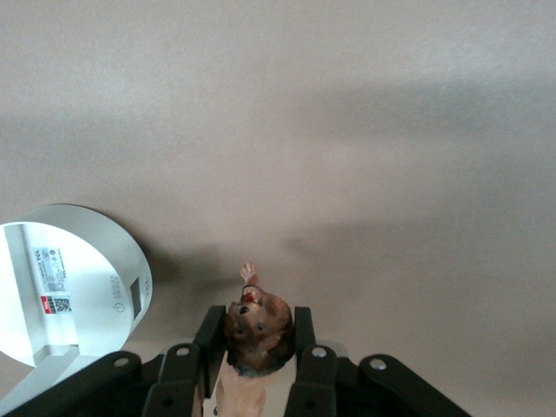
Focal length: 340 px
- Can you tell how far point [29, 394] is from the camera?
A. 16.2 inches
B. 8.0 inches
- B
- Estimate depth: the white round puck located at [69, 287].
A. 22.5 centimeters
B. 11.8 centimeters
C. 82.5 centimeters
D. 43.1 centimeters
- A
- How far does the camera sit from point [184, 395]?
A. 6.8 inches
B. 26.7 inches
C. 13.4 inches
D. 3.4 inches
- D
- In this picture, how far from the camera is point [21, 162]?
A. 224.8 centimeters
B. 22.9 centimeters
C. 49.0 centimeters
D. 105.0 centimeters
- B
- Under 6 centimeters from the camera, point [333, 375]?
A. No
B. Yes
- A
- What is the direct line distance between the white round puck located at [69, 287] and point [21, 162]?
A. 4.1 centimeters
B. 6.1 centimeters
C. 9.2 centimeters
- C
